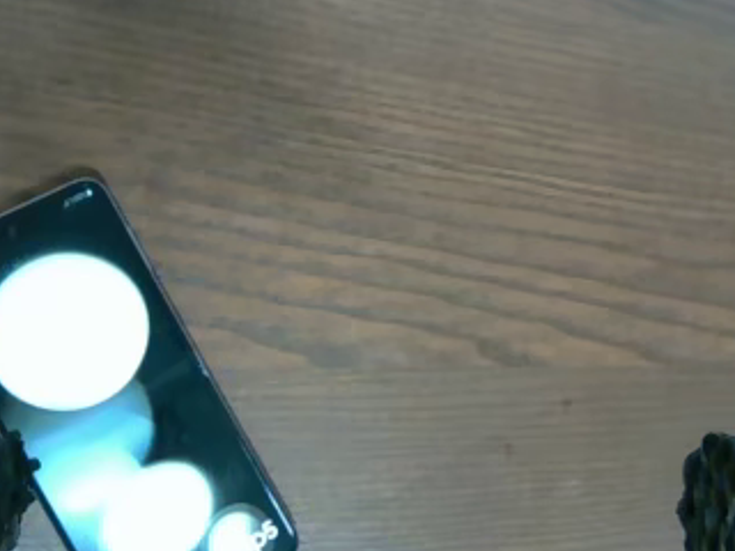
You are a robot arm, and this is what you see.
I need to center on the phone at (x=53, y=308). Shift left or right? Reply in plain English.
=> Going by the photo, left.
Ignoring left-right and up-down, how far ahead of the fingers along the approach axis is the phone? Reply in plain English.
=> About 15.1 cm.
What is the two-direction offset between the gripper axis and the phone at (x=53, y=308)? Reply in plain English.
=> Go 10.7 cm to the left and 7.4 cm down.
